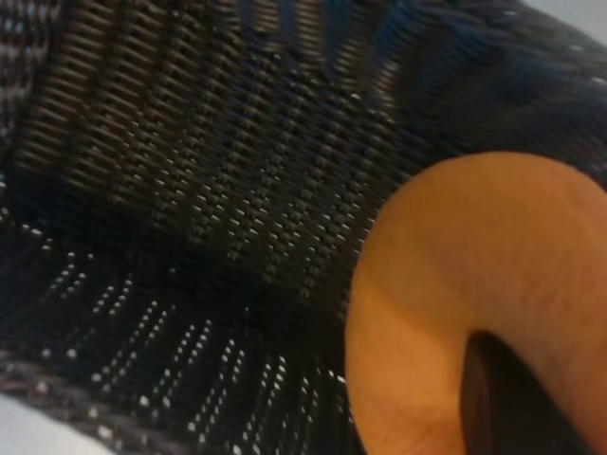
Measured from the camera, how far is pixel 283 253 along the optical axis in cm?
32.4

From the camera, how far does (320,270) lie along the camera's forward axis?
32.3 cm

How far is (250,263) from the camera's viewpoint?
0.326 metres

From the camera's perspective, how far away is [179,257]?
1.079ft

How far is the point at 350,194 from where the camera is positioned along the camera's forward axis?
0.319 m

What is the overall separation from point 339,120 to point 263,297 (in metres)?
0.127

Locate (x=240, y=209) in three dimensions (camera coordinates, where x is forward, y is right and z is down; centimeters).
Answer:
(32.3, -4.4, -0.5)

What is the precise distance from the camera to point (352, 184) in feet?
1.035

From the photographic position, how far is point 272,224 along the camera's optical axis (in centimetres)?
32.3

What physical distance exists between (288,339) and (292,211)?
0.283 ft

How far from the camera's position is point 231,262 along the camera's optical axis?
0.327 m

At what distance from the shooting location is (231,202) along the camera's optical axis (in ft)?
1.059

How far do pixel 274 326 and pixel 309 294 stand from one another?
3.2 centimetres

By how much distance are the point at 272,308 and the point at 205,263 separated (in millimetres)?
54

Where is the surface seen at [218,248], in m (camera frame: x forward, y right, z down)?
(0.327, -0.059, 0.021)

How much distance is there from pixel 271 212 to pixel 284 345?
0.090 m

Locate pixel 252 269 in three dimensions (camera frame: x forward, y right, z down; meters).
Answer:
(0.326, -0.036, 0.035)
